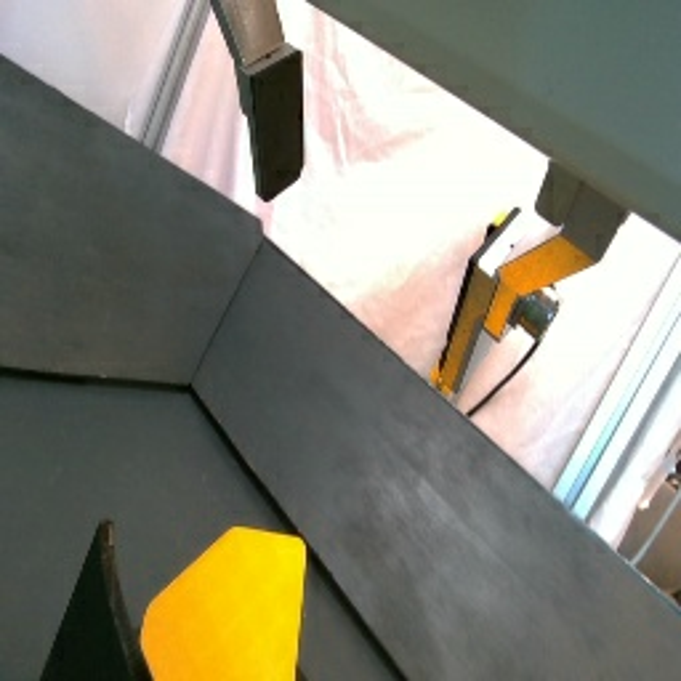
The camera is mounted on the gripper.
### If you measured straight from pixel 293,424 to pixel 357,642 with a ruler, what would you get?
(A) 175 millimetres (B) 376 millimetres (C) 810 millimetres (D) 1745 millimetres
A

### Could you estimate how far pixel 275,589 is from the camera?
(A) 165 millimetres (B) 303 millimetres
A

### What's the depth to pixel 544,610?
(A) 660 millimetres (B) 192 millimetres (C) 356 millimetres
C

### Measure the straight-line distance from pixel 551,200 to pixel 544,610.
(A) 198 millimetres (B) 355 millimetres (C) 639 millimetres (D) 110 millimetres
B

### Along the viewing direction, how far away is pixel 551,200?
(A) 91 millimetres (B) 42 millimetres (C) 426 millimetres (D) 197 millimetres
A

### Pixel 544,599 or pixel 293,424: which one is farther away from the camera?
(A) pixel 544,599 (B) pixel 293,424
B

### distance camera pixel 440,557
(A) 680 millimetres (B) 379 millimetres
B

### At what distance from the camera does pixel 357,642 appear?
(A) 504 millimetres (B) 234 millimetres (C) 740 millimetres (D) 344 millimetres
D

